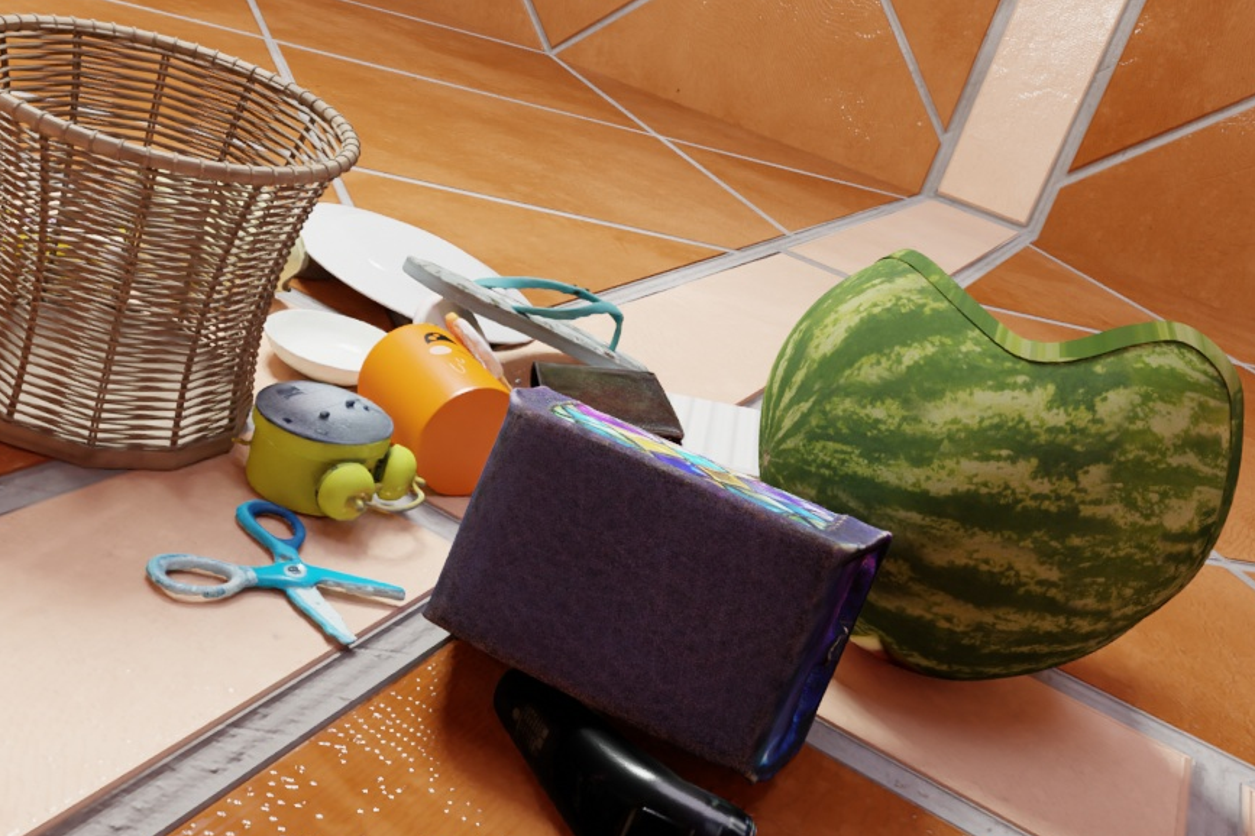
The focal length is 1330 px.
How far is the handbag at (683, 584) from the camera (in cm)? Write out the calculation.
Edges: (467, 507), (837, 663)
Actual span parallel to the image plane ≈ 20.6 cm
Apparent span = sqrt((837 - 467)^2 + (663 - 507)^2) = 402 px
Depth = focal length * actual span / apparent span = 1330 * 20.6 / 402 = 68.2 cm
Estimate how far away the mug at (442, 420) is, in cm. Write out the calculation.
Edges: (369, 350), (488, 457)
Actual span parallel to the image plane ≈ 10.5 cm
Apparent span = sqrt((488 - 369)^2 + (457 - 350)^2) = 160 px
Depth = focal length * actual span / apparent span = 1330 * 10.5 / 160 = 87.3 cm
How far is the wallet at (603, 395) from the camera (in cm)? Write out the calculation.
Edges: (530, 367), (682, 427)
Actual span parallel to the image plane ≈ 12.0 cm
Apparent span = sqrt((682 - 530)^2 + (427 - 367)^2) = 163 px
Depth = focal length * actual span / apparent span = 1330 * 12.0 / 163 = 97.9 cm
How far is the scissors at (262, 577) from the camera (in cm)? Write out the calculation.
Edges: (147, 575), (357, 639)
Actual span parallel to the image plane ≈ 11.6 cm
Apparent span = sqrt((357 - 147)^2 + (639 - 575)^2) = 220 px
Depth = focal length * actual span / apparent span = 1330 * 11.6 / 220 = 70.1 cm
